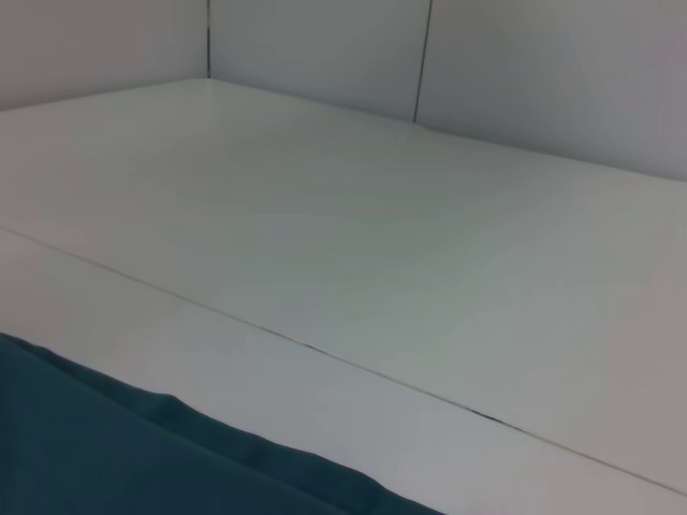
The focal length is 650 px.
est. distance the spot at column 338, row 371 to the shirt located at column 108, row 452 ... 12.9 centimetres.
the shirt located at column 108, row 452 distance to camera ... 29.9 centimetres.
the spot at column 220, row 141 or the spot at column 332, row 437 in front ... The spot at column 332, row 437.
